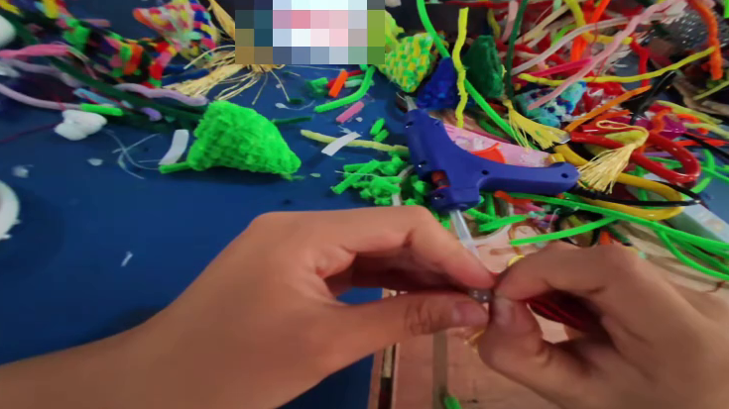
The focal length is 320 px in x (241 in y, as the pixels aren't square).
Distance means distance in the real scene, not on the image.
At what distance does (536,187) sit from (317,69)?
0.767ft

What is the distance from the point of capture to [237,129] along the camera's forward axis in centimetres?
18.3

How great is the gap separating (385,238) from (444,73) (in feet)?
0.782

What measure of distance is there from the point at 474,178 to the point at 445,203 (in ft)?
0.099

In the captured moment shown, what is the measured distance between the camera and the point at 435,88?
26.2 centimetres

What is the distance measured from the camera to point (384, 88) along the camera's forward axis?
11.34 inches

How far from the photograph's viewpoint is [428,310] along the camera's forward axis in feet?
0.310

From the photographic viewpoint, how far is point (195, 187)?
0.205 meters

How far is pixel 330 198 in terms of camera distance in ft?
0.675

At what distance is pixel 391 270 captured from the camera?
0.119 meters

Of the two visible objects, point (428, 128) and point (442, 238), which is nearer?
point (442, 238)

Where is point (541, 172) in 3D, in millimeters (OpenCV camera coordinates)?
(118, -29, 198)

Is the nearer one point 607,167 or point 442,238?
point 442,238

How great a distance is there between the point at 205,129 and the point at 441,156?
13.5 cm

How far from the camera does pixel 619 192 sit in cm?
24.1

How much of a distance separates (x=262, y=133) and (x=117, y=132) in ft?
0.344

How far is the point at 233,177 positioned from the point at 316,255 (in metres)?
0.147

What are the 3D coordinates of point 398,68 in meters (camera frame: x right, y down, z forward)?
(0.030, -0.154, 0.270)

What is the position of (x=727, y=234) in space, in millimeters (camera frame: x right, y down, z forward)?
(277, 30, 206)

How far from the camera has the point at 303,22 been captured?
0.395 meters
